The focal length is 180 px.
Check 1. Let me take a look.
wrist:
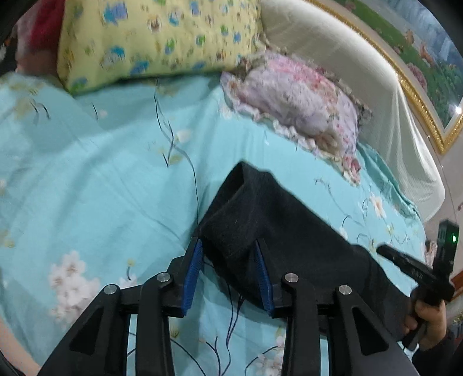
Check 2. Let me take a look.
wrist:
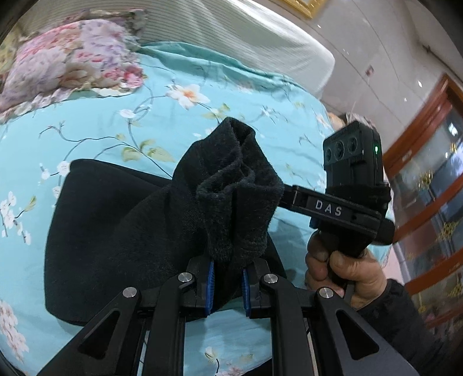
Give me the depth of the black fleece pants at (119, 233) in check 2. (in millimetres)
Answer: 122 mm
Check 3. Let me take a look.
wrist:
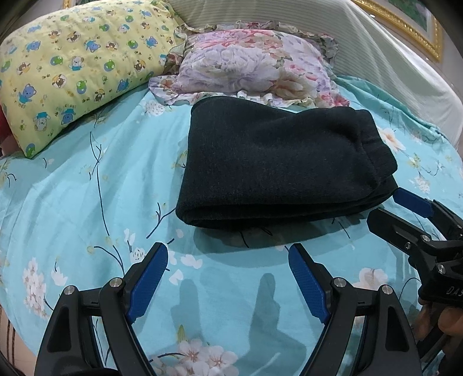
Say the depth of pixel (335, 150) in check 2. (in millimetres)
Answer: 183 mm
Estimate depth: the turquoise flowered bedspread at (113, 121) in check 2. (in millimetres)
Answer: 262 mm
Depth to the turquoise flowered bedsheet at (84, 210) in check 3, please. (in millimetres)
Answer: 151 mm
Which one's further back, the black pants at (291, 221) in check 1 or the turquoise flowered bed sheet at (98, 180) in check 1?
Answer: The black pants
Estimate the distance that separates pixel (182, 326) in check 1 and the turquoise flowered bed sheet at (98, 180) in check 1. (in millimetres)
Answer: 149 mm
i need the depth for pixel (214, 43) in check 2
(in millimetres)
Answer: 462 mm
